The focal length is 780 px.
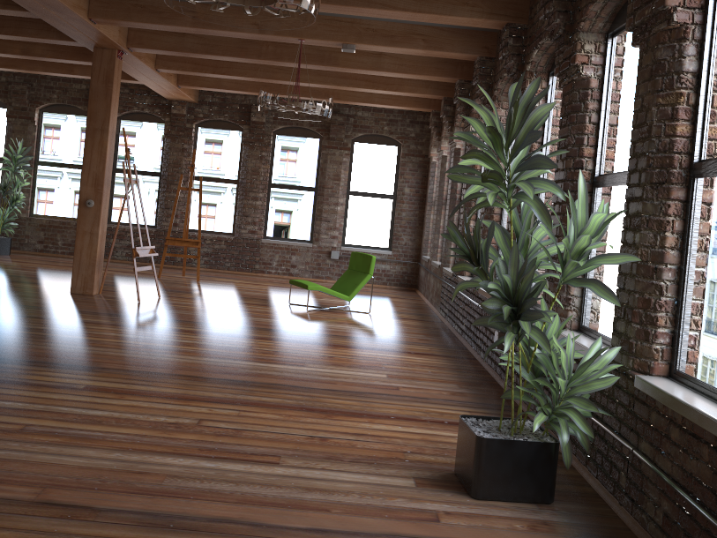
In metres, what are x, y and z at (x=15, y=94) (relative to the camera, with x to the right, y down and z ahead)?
(-6.29, -3.19, 14.06)

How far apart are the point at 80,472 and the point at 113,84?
689cm

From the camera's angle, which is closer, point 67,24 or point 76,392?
point 76,392

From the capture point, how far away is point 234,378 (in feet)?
19.6

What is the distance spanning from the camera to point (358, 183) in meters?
14.7

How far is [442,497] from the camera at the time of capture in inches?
153

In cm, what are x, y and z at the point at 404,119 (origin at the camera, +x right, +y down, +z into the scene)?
(85, -278, 1440)

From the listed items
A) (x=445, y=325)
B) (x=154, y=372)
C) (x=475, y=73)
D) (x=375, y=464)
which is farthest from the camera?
(x=445, y=325)

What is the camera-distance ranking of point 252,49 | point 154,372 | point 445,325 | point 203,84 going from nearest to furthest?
point 154,372 → point 252,49 → point 445,325 → point 203,84

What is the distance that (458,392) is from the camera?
248 inches

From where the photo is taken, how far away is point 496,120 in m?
3.80

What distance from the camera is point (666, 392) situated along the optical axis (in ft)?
11.4

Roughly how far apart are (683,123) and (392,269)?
1096 centimetres

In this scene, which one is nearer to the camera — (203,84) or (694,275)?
(694,275)

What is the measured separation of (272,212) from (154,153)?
2503 mm

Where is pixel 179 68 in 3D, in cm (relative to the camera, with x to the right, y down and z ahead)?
(-256, -287, 1099)

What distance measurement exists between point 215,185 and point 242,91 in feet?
8.68

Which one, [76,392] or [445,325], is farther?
[445,325]

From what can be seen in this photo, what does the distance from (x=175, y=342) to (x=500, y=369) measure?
293 cm

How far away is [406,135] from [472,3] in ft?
25.4

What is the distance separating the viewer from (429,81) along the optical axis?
36.3 ft

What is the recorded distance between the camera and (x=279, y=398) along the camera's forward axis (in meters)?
5.52

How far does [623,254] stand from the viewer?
367 centimetres
